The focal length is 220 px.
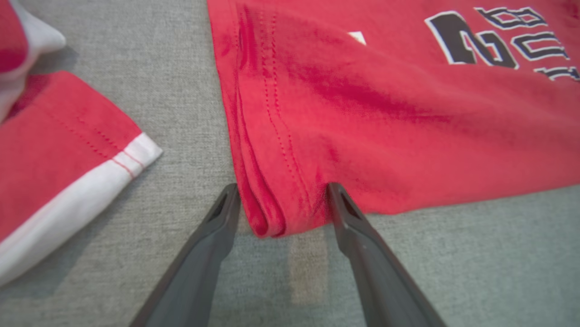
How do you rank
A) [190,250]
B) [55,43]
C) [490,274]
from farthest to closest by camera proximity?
[490,274] > [55,43] > [190,250]

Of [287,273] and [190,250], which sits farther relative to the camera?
[287,273]

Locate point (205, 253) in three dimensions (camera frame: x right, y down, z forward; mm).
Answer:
(-26, 29, 69)

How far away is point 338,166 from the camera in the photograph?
10.2cm

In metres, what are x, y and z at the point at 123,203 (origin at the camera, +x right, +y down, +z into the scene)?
(-0.065, 0.017, 0.086)

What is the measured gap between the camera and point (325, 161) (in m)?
0.10

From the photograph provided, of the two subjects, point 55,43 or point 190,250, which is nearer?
point 190,250

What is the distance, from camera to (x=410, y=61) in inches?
5.25

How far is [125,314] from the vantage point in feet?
0.25

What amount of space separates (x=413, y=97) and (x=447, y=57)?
57mm

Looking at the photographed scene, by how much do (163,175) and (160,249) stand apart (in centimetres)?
2.8

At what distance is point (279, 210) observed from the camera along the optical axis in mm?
88

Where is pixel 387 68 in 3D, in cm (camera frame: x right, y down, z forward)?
(4.8, -4.6, 11.2)

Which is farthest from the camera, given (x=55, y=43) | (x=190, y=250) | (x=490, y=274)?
(x=490, y=274)

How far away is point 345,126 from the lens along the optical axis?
0.11 meters

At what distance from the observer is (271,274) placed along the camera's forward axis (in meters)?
0.09

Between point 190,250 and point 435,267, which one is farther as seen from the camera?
point 435,267

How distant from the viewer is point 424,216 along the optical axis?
0.359ft

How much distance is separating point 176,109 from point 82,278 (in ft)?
0.24

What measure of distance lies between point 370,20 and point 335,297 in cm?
15.8

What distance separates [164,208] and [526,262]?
0.614 feet

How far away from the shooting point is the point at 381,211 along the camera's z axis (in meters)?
0.10

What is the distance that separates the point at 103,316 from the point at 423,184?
14.0 centimetres
